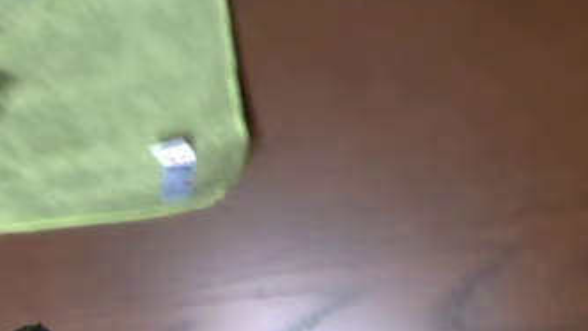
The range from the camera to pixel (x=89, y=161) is 35.2 cm.
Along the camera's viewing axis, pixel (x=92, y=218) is 35.7 cm out.
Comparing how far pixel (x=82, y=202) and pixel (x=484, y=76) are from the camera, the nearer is pixel (x=484, y=76).
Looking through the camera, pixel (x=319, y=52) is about 31.8 cm away.
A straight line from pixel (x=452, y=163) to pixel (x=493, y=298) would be 8.1 cm long.
